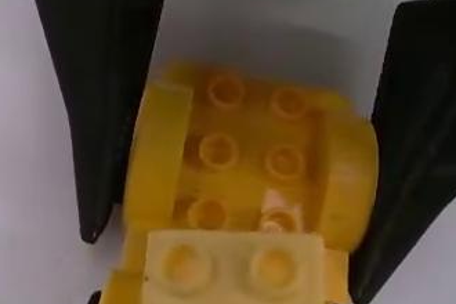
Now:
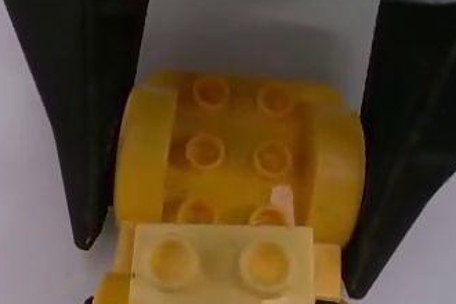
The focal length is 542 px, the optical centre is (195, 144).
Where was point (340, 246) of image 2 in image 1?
[348, 253]
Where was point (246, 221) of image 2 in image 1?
[257, 224]
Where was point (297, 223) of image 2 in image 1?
[307, 228]
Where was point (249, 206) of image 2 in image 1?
[260, 208]
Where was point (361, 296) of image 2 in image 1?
[366, 303]
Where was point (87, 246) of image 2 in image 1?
[93, 240]
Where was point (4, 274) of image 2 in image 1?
[5, 264]
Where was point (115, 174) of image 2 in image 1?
[126, 169]
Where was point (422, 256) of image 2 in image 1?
[424, 266]
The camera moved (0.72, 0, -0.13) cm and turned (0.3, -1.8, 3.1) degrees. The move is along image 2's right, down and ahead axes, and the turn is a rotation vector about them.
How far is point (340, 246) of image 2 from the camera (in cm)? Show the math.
Match in image 1: (348, 253)
Lens distortion: small
Corrected for the turn = (348, 253) rotated by (-0.3, 1.8, -3.1) degrees = (373, 248)
Shift in x = 373 - 340 = 33 px
Pixels from centre = 373 - 195 = 178 px
Depth = (focal length × move right - pixels from centre × move ahead) / shift = (542 × 0.72 - 178 × (-0.13)) / 33 = (390.24 - (-23.14)) / 33 = 413.38 / 33 = 12.5 cm
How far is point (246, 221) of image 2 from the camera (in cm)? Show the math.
Match in image 1: (257, 224)
Lens distortion: small
Corrected for the turn = (257, 224) rotated by (-0.3, 1.8, -3.1) degrees = (279, 223)
Shift in x = 279 - 246 = 33 px
Pixels from centre = 279 - 195 = 84 px
Depth = (focal length × move right - pixels from centre × move ahead) / shift = (542 × 0.72 - 84 × (-0.13)) / 33 = (390.24 - (-10.92)) / 33 = 401.16 / 33 = 12.2 cm
